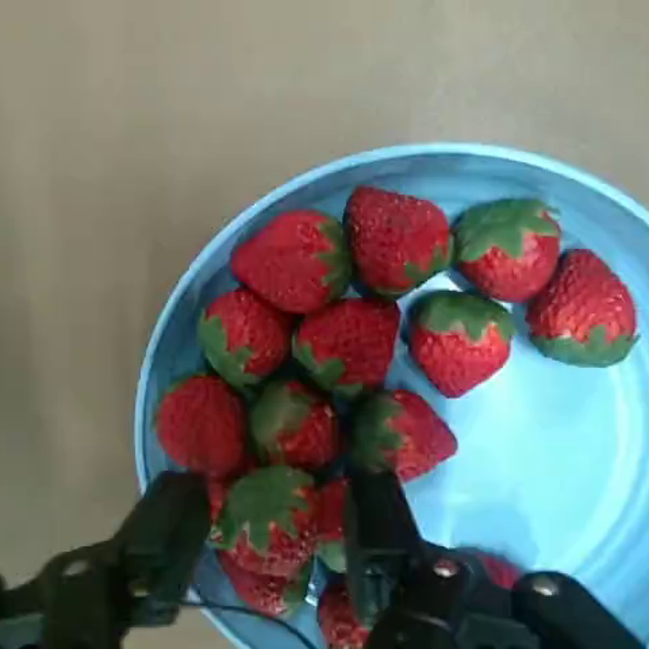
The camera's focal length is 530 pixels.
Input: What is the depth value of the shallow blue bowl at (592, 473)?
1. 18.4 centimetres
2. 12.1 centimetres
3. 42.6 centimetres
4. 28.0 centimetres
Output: 1
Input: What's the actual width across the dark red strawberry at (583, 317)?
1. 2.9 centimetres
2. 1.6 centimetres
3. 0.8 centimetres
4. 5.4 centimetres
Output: 1
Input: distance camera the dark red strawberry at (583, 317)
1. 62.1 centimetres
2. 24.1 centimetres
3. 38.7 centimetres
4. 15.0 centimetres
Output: 4
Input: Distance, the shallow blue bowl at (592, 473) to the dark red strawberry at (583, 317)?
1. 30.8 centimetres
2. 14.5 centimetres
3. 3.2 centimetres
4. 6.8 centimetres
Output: 4
